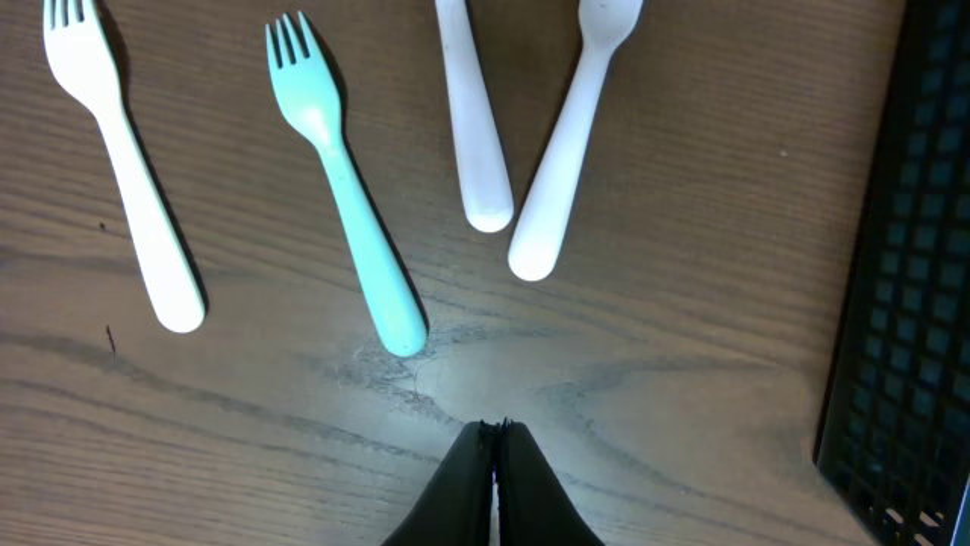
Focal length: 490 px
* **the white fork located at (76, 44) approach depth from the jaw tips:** 0.156m
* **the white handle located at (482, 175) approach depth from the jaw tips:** 0.142m
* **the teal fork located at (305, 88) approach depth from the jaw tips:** 0.149m
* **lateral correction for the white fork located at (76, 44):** left
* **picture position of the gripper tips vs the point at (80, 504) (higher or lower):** higher
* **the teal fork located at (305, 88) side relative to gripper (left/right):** left
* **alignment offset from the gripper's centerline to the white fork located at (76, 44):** 0.174m left / 0.068m up
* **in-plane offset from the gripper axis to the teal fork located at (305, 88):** 0.077m left / 0.051m up
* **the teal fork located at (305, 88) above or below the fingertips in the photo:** above
